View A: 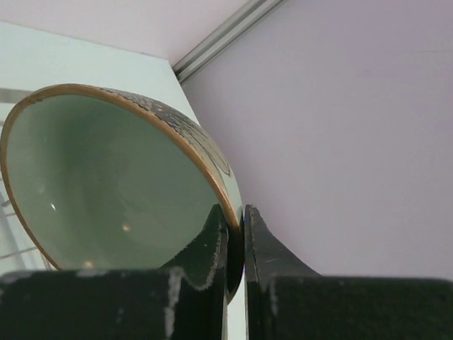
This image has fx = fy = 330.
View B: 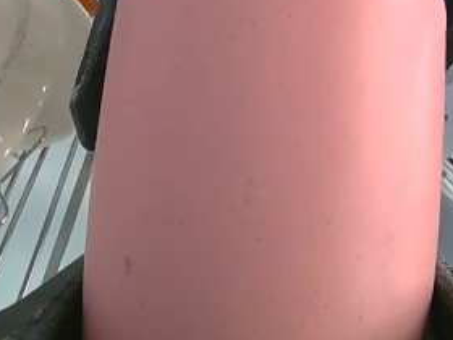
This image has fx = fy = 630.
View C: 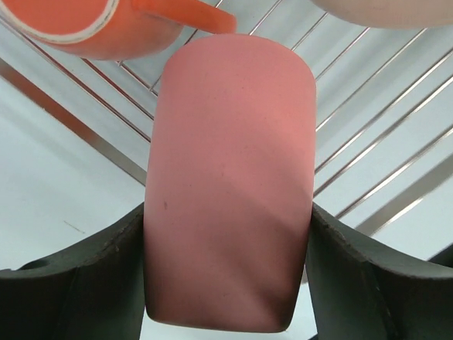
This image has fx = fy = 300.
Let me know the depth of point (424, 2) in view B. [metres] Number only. 0.118
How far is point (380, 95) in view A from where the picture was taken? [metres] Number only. 0.500
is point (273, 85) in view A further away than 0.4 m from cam yes
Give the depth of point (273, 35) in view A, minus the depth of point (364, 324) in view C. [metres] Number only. 0.492
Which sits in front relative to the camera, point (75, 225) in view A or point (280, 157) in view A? point (75, 225) in view A
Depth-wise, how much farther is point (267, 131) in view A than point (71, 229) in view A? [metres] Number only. 0.415
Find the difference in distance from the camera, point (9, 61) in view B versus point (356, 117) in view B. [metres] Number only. 0.140
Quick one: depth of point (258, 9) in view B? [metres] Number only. 0.105
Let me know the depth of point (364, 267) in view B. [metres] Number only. 0.101
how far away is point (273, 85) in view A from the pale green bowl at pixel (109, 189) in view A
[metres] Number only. 0.450
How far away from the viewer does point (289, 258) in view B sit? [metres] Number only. 0.098
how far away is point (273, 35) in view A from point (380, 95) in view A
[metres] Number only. 0.206
